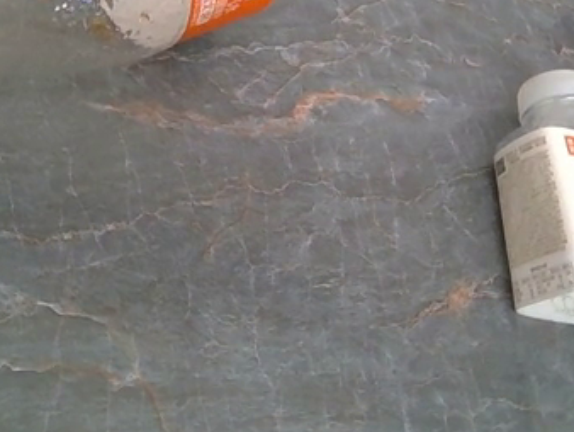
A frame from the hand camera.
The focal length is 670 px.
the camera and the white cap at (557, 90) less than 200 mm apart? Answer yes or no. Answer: No.
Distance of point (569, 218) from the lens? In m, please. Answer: Its depth is about 0.301 m.
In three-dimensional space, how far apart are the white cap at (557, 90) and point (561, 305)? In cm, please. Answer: Roughly 11.2 cm.
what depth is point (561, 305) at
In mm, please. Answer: It's roughly 305 mm from the lens.
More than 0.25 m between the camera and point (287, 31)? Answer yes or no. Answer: Yes.
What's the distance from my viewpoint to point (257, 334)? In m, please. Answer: 0.260 m from the camera.
